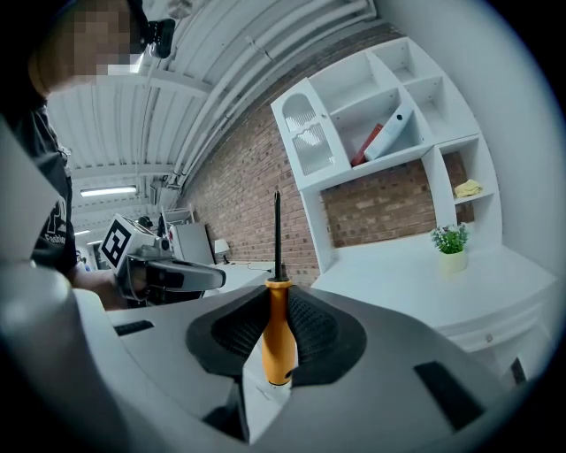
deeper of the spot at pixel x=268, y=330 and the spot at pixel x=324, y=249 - The spot at pixel x=324, y=249.
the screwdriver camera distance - 0.099 m.
